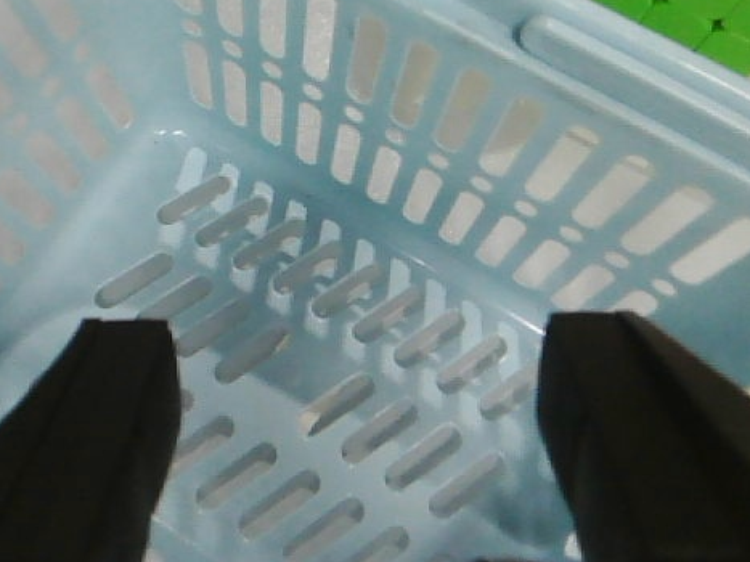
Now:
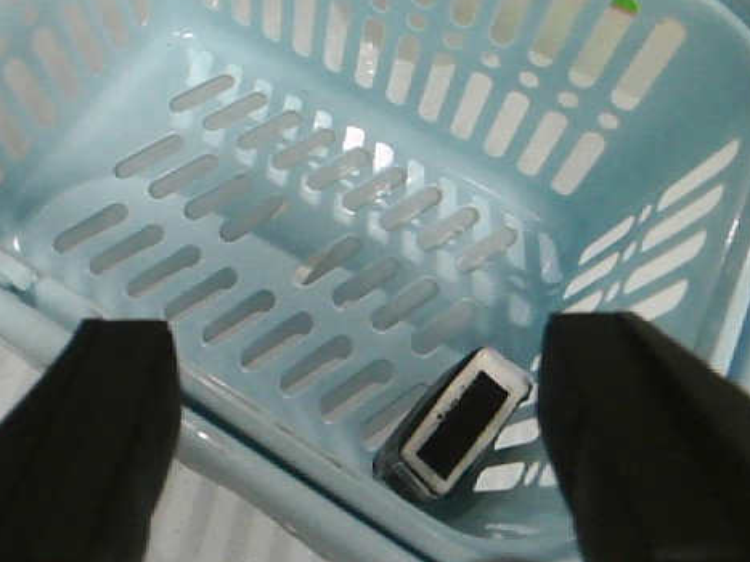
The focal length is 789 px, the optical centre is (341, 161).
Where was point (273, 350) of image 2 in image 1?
[276, 517]
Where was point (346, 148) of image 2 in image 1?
[356, 266]
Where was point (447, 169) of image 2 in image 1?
[470, 291]
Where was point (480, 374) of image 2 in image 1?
out of view
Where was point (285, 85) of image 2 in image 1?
[287, 189]
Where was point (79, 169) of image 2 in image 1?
[56, 298]
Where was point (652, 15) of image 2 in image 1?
[730, 211]
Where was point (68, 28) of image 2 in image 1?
[36, 158]
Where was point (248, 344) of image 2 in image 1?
[246, 509]
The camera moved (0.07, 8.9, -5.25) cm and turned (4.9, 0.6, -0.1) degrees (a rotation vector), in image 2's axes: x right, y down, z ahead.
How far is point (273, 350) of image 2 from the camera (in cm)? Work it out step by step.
Same point in image 1: (276, 517)
Lens distortion: small
Without the rotation = (276, 517) rotated by (-4.9, -0.6, 0.1) degrees = (264, 602)
Shift in y = 602 - 350 = 252 px
Pixels from centre = 602 - 161 = 441 px
Depth = (focal length * move down - pixels from centre * move ahead) / shift = (789 * 8.9 - 441 * (-5.25)) / 252 = (7022.1 - (-2315.25)) / 252 = 9337.35 / 252 = 37.1 cm
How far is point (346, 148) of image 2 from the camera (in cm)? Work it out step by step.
Same point in image 1: (356, 266)
Lens distortion: small
Without the rotation = (356, 266) rotated by (-4.9, -0.6, 0.1) degrees = (348, 336)
Shift in y = 336 - 148 = 188 px
Pixels from centre = 336 - 161 = 175 px
Depth = (focal length * move down - pixels from centre * move ahead) / shift = (789 * 8.9 - 175 * (-5.25)) / 188 = (7022.1 - (-918.75)) / 188 = 7940.85 / 188 = 42.2 cm
